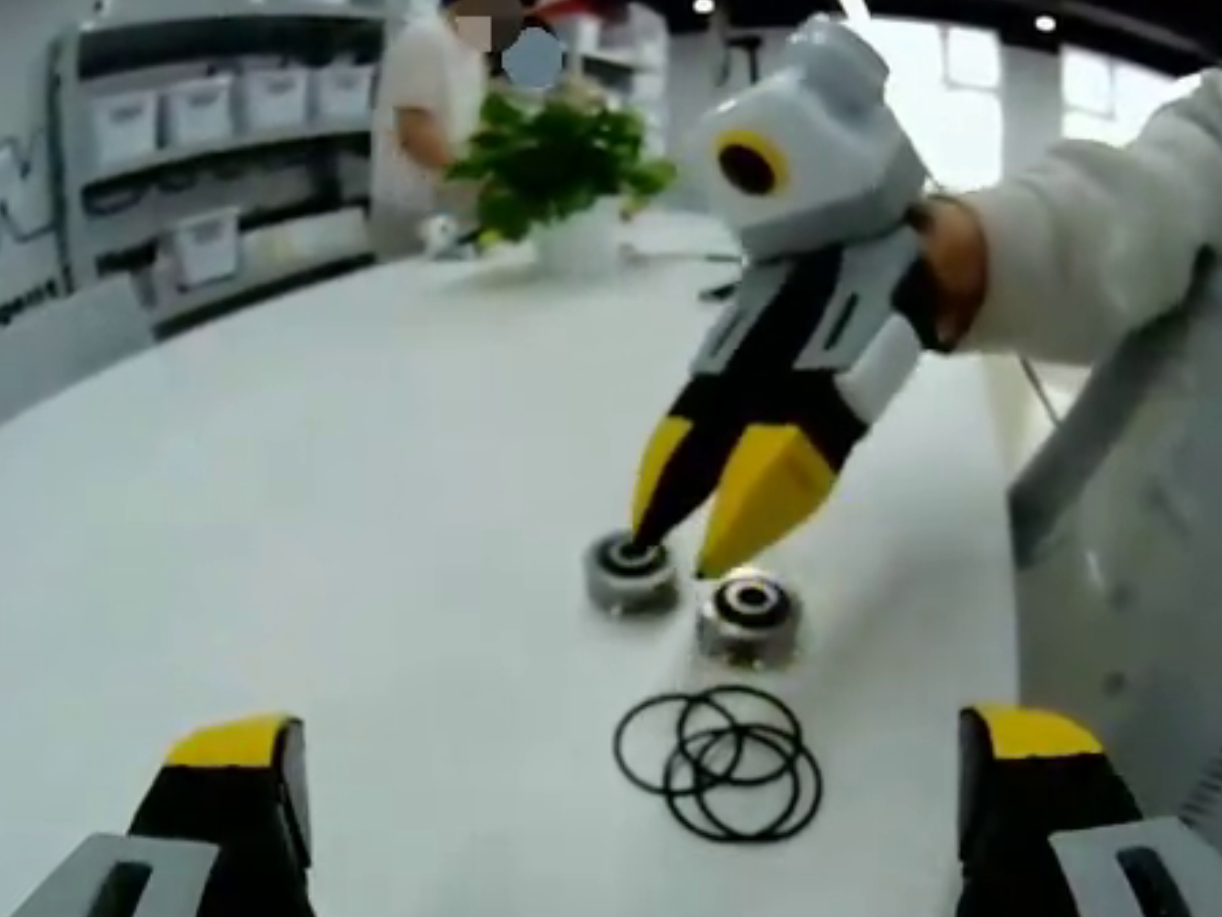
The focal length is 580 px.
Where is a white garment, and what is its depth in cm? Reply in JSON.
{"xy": [432, 69], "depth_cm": 117.7}
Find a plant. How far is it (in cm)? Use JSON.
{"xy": [541, 162], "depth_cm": 76.8}
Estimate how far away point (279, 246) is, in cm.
203.7
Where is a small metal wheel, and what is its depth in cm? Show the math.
Position in the image: (631, 579)
Endpoints: (587, 574), (675, 574)
Apparent size = 675 - 587 = 88 px
Physical size ≈ 3.6 cm
Depth = focal length * physical size / apparent size = 580 * 3.6 / 88 = 23.7 cm
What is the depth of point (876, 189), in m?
0.167
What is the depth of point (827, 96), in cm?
16.4
